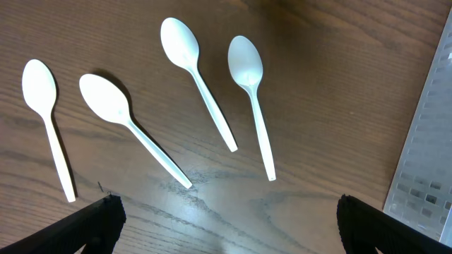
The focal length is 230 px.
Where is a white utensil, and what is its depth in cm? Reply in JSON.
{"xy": [181, 48], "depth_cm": 25.6}
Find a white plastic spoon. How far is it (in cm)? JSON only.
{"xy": [244, 58], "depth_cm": 25.9}
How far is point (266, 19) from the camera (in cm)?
25.9
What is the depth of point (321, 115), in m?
0.263
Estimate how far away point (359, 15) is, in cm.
25.9
